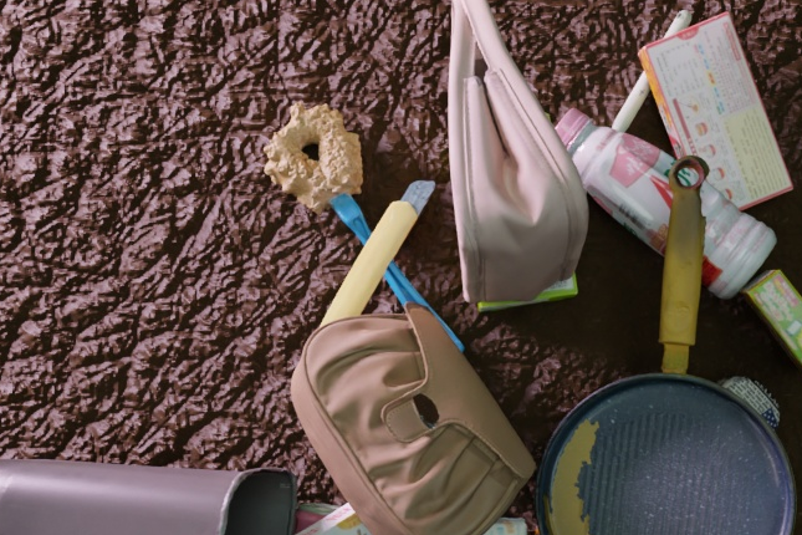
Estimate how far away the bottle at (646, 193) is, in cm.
92.7
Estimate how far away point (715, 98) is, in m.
0.94
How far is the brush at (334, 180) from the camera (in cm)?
97.2
